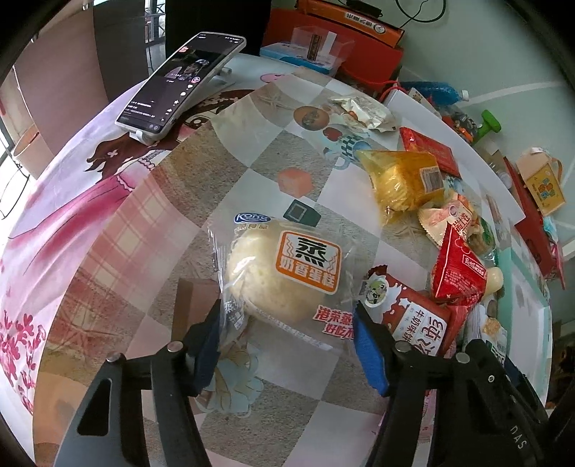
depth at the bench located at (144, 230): 11 centimetres
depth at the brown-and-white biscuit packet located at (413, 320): 11 centimetres
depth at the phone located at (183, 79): 16 centimetres
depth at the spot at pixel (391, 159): 16 centimetres
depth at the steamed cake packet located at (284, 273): 9 centimetres
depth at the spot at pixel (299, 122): 21 centimetres
